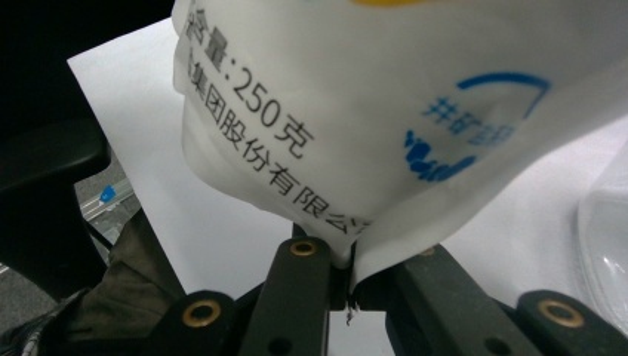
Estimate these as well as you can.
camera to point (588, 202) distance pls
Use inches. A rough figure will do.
5in.
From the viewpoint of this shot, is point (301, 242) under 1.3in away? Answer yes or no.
No.
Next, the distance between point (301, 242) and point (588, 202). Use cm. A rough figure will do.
14cm or so.
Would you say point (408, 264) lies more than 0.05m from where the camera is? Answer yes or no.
Yes.
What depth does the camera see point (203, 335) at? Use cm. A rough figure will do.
5cm.
